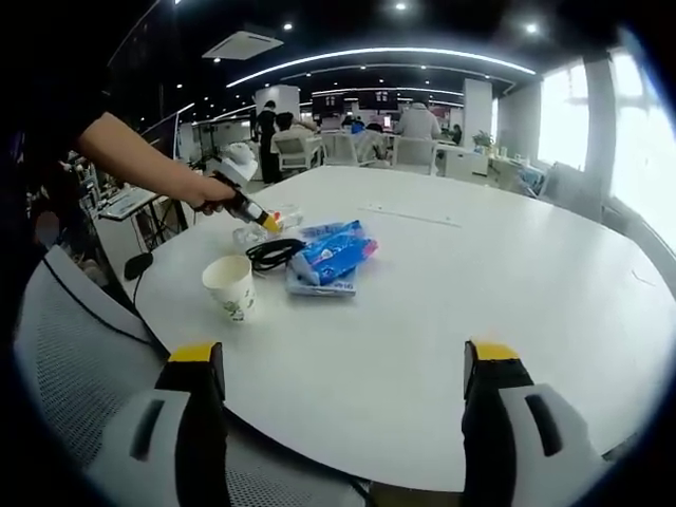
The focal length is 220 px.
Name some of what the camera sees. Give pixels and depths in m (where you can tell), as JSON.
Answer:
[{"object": "cable", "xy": [274, 251]}, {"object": "table", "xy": [474, 285], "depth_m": 0.333}]

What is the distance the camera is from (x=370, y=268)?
39.2cm

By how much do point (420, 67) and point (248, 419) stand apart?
19.448ft

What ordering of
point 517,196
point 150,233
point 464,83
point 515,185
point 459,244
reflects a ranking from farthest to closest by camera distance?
point 464,83, point 515,185, point 150,233, point 517,196, point 459,244

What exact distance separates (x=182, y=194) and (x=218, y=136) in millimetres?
6301

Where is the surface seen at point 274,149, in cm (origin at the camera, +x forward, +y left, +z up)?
(286.0, 97.0, 142.6)

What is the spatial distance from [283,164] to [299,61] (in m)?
2.920

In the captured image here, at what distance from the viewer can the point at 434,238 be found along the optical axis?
0.481m

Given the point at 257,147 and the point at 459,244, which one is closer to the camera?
the point at 459,244

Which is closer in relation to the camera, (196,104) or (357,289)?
(357,289)

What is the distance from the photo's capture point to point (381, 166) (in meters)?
2.283

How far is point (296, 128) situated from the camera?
2.622m

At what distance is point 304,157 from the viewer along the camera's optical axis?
2.824m

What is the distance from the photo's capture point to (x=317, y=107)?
3.298 metres

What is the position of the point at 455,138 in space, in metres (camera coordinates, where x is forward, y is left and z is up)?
(4.892, -3.052, 2.962)

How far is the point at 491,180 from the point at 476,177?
361 mm

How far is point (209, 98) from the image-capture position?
4.357m

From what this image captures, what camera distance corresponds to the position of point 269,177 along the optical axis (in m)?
3.766
